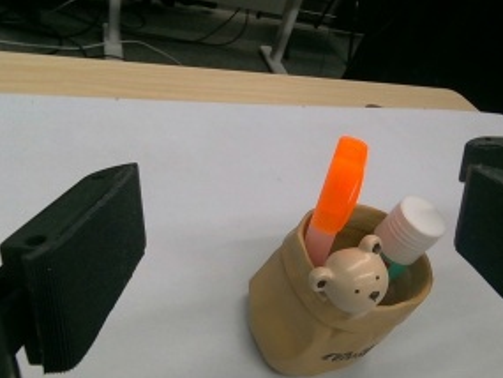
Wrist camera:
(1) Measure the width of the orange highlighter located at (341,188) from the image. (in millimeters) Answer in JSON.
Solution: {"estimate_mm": 15}
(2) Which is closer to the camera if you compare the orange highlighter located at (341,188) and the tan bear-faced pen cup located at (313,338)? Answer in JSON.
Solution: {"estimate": "orange highlighter"}
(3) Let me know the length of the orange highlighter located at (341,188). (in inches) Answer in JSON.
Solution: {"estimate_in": 2.5}
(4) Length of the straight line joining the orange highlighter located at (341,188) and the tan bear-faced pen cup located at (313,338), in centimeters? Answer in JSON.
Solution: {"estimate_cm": 8.0}
